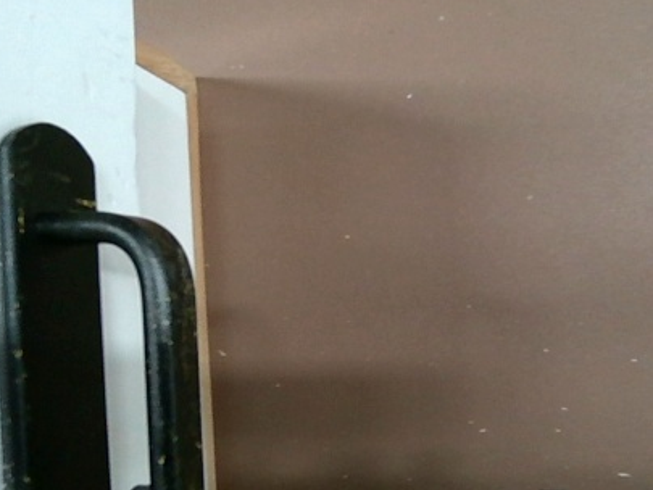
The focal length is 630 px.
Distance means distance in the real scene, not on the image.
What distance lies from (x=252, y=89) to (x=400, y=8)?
3.12 inches

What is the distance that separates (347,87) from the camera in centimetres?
29.6

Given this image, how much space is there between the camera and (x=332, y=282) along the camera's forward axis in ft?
0.961

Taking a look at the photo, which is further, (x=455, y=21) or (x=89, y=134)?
(x=455, y=21)

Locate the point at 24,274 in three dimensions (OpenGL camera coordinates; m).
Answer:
(-0.068, -0.007, -0.150)

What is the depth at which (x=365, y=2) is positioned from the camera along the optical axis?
296 millimetres

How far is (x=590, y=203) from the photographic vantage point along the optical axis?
26.0 cm

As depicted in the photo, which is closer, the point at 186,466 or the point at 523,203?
the point at 186,466

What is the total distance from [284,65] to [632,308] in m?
0.194

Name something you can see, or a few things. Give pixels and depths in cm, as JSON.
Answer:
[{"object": "handle", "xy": [166, 382], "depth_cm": 13.8}]

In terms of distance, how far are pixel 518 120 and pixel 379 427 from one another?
0.499ft

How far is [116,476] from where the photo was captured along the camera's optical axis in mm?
174

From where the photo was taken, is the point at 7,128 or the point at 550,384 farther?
the point at 550,384

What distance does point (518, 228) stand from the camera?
26.9cm

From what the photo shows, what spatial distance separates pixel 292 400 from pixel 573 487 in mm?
133

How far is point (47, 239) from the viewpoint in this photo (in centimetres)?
15.5

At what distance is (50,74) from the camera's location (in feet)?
0.561

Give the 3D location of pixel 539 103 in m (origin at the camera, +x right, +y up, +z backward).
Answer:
(0.093, 0.062, -0.269)
